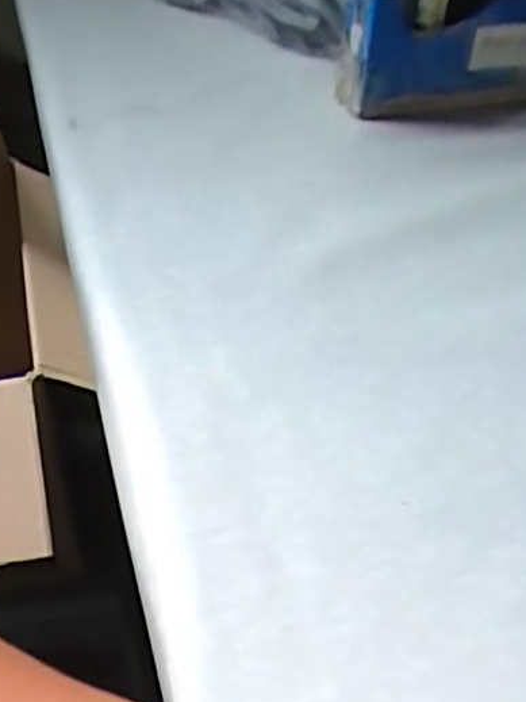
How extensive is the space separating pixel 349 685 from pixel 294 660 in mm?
23

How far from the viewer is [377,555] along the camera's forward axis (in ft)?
1.156

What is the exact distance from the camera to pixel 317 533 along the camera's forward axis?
0.358 m

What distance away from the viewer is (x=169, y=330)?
454 millimetres

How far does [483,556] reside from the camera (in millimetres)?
353

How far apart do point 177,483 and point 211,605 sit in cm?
6.7

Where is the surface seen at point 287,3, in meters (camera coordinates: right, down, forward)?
(0.019, -0.281, 0.683)

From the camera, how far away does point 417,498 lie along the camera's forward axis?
0.374m

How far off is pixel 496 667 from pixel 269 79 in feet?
1.654

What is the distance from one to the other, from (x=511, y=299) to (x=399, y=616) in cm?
21.2

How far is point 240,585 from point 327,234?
0.816ft

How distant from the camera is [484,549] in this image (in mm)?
355

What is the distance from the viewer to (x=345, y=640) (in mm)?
322

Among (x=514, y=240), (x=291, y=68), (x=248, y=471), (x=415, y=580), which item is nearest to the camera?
(x=415, y=580)

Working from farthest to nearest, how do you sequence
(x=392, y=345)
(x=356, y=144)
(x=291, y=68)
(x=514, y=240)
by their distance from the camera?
(x=291, y=68) > (x=356, y=144) > (x=514, y=240) > (x=392, y=345)

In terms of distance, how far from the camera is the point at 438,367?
430 mm

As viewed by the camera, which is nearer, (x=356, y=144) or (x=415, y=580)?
(x=415, y=580)

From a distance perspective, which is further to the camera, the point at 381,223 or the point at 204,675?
the point at 381,223

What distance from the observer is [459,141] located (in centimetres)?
59.3

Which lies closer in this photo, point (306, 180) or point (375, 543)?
point (375, 543)

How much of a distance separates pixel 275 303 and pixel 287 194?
9.9 centimetres

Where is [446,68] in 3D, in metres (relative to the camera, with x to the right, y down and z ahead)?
(0.133, -0.204, 0.611)

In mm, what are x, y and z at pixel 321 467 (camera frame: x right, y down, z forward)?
(28, 55, 383)
